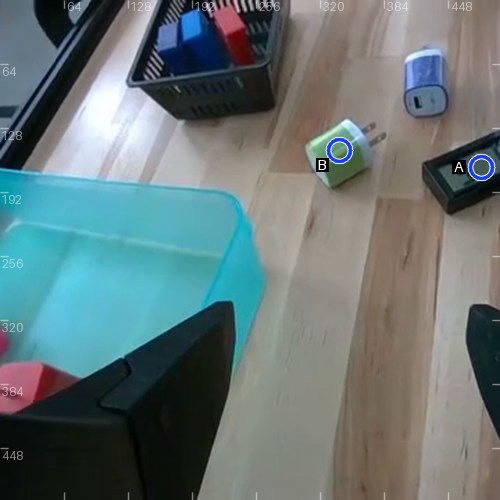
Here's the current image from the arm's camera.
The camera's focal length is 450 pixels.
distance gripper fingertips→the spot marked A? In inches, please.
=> 8.0 inches
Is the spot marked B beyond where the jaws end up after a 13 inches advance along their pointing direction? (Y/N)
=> N
